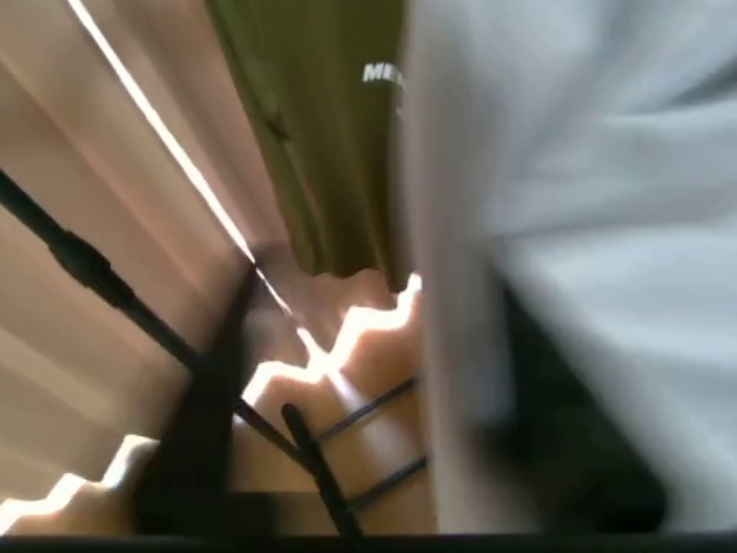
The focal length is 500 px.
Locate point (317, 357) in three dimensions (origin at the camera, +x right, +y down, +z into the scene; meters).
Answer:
(-0.120, 0.183, 1.134)

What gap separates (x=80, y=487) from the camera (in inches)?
43.33

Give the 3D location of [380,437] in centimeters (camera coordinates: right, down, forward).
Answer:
(2.2, 35.1, 109.9)

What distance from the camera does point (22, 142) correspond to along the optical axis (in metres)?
0.547

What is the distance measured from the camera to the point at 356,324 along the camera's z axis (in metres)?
1.148

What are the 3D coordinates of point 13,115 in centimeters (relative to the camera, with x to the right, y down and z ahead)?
(-39.7, -18.0, 52.3)

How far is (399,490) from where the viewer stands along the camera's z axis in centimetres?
103.8

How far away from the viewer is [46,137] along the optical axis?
0.555m

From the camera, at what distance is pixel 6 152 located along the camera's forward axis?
0.547 meters

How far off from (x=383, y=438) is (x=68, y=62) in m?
0.900

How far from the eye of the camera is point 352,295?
106.8cm

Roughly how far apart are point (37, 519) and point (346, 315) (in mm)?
877

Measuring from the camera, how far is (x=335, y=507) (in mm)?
1020

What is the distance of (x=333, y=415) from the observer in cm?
112.9
